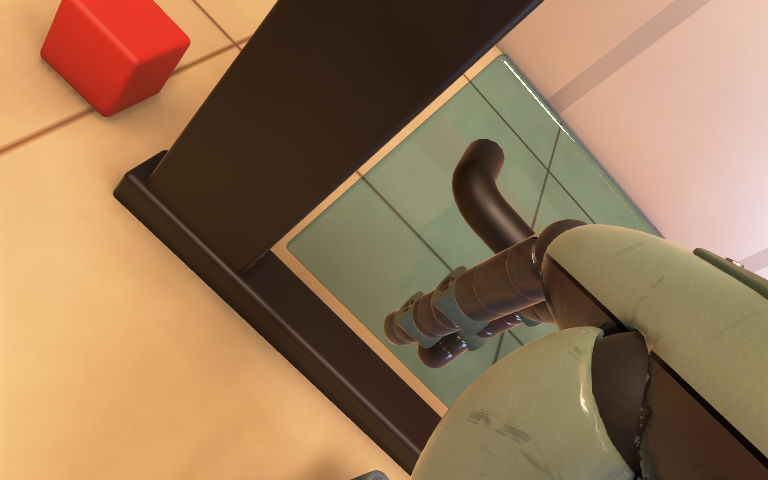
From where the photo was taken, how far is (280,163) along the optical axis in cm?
26.2

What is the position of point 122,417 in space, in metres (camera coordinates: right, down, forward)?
(-0.116, 0.079, 0.256)

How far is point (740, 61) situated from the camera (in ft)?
2.559

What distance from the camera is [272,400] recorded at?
0.310 metres

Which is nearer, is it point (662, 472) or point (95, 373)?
point (662, 472)

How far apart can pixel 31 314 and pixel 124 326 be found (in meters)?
0.040

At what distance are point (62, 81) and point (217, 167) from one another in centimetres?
12.3

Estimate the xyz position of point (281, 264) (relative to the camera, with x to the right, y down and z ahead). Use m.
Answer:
(-0.060, 0.014, 0.336)

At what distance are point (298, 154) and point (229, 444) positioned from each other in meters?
0.146

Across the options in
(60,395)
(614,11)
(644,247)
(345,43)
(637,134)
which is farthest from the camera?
(637,134)

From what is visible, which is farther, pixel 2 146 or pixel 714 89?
pixel 714 89

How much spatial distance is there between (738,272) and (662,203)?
3.053ft

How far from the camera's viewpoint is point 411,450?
13.14 inches

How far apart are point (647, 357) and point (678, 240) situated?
97.6 centimetres

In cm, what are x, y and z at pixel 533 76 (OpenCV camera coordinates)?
(23.0, -25.1, 88.4)

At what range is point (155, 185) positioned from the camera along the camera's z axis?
0.297 meters

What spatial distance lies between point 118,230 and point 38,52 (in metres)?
0.116

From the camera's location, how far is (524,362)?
7.9cm

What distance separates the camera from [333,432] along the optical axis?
0.326 metres

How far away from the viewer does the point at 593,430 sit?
0.232ft

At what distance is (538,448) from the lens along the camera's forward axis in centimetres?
7.3

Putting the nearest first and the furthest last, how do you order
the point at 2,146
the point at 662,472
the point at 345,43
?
1. the point at 662,472
2. the point at 345,43
3. the point at 2,146

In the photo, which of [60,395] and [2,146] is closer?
[60,395]
